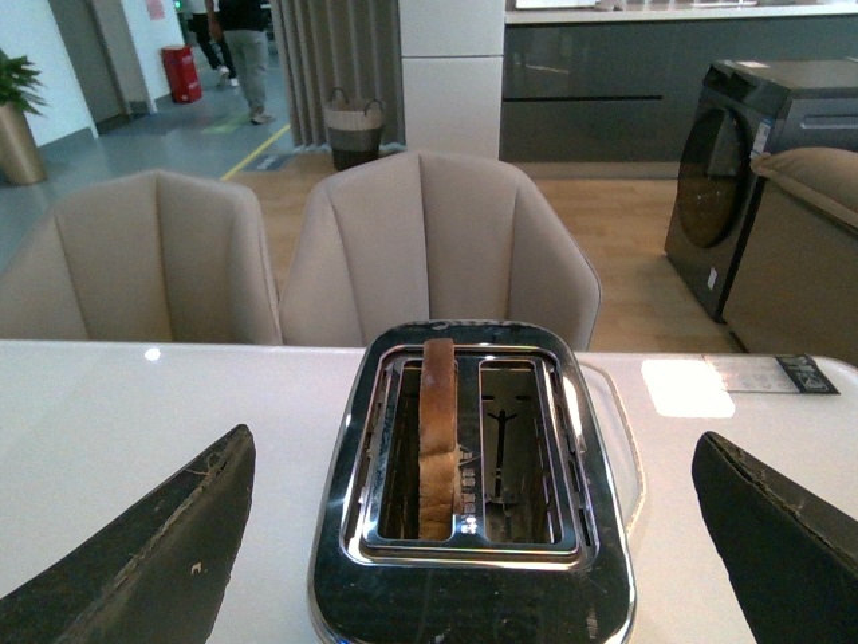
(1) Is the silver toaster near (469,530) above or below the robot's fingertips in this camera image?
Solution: below
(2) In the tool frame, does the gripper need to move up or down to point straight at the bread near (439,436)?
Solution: down
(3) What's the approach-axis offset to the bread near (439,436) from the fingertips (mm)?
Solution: approximately 139 millimeters
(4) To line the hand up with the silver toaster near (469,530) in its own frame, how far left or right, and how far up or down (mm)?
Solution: 11 millimeters right, 142 millimeters down
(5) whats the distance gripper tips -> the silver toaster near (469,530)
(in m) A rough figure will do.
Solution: approximately 0.17 meters
